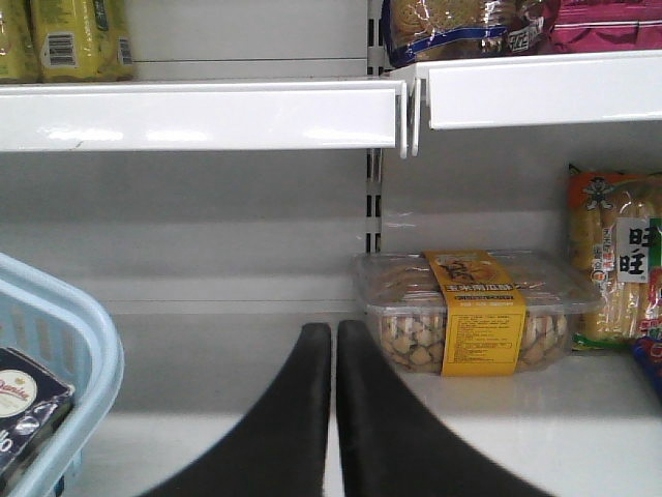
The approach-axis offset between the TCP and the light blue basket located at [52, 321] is 152 mm.
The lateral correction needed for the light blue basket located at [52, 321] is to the left.
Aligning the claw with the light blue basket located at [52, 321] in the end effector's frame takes 156 mm to the left and 80 mm down.
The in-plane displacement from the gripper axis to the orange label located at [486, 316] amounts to 149 mm to the right and 177 mm down.
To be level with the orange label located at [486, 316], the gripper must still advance 319 mm.
